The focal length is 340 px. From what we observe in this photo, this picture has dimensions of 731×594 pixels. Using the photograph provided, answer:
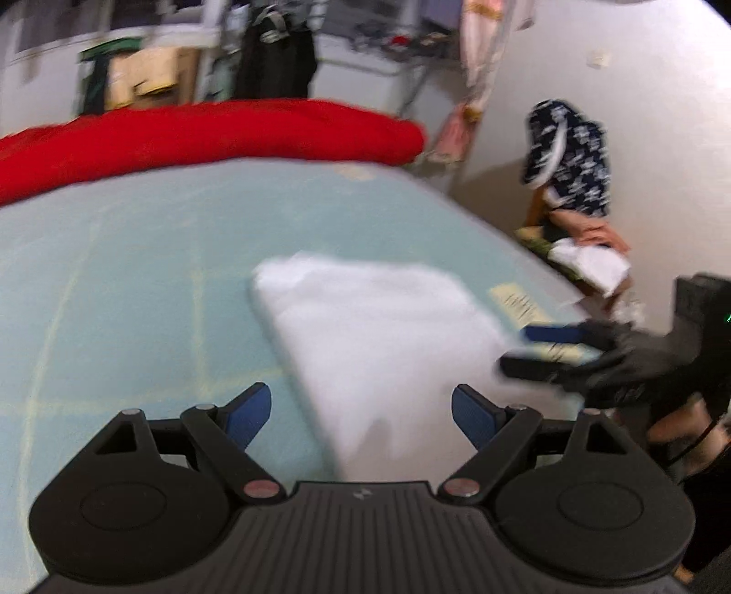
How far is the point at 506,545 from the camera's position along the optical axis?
0.156ft

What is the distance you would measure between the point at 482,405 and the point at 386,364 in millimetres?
181

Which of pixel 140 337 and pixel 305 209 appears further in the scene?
pixel 305 209

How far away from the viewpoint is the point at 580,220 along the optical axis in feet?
3.504

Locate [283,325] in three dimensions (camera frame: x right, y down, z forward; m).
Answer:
(-0.072, 0.017, 0.301)

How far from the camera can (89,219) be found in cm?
41.3

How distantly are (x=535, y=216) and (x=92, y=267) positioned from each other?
142.9 centimetres

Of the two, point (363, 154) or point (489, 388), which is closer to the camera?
point (489, 388)

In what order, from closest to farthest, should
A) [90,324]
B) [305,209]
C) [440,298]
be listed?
[90,324]
[440,298]
[305,209]

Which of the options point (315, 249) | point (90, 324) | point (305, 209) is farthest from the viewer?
point (305, 209)

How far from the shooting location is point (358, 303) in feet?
1.117

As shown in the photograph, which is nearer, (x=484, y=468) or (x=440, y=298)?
(x=484, y=468)

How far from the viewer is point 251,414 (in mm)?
124

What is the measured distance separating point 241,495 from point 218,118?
0.872 metres

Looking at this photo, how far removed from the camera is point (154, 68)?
120.4cm

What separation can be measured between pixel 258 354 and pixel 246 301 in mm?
78

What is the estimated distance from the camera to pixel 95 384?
0.698 ft

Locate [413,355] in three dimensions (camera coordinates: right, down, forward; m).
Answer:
(0.046, 0.046, 0.309)

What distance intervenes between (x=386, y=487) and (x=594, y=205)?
1537mm

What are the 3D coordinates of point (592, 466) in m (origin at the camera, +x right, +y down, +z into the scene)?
(0.053, 0.037, 0.059)

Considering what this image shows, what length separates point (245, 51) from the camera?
1258 millimetres

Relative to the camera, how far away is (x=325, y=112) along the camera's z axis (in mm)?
865

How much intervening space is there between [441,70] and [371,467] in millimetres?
2792
